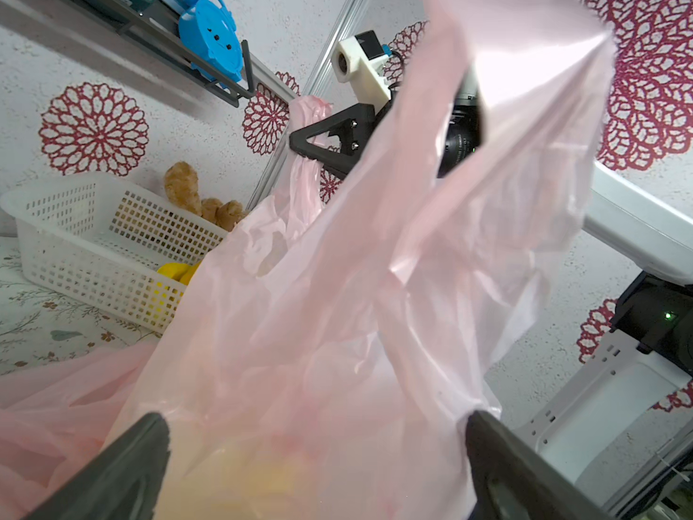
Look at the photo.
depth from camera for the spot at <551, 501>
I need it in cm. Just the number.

6.6

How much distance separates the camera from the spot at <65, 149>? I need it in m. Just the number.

0.470

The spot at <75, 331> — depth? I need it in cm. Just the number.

37.5

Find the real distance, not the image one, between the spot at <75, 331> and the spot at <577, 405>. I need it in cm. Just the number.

59.6

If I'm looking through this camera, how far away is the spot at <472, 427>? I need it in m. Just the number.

0.093

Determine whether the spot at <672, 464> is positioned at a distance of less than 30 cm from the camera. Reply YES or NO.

NO

